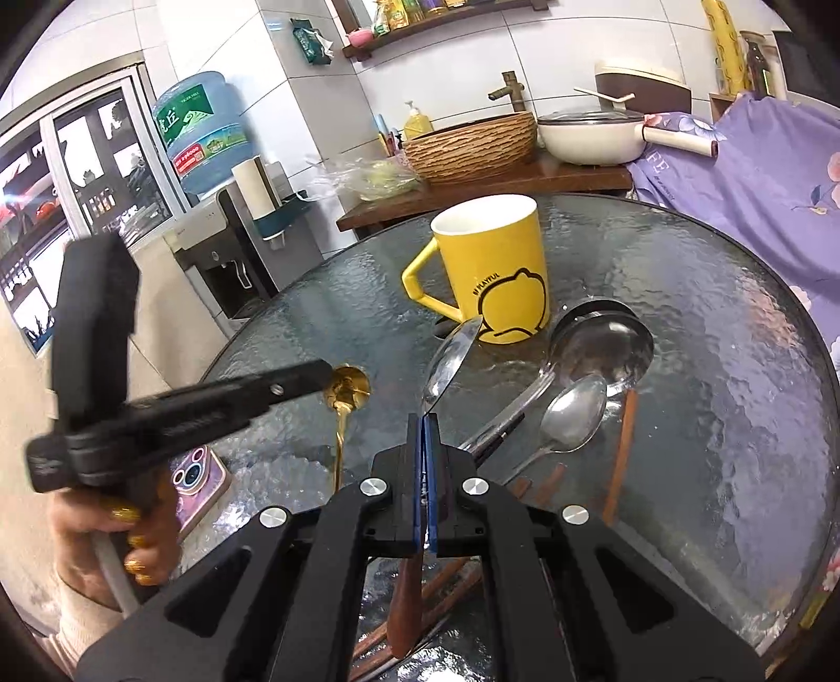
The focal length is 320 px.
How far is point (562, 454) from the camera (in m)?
0.177
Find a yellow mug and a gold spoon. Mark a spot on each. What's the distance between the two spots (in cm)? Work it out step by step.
Yellow mug: at (488, 240), depth ~ 21.1 cm
Gold spoon: at (348, 392), depth ~ 19.3 cm
Offset across the image ~ 13.5 cm
Depth offset = 21.1 - 19.3 = 1.8 cm
Distance = sqrt(offset across the image**2 + depth offset**2) = sqrt(13.5**2 + 1.8**2) = 13.6 cm
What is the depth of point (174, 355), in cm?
85.6
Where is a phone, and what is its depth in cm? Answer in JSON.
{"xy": [199, 475], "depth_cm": 23.5}
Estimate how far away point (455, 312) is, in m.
0.289
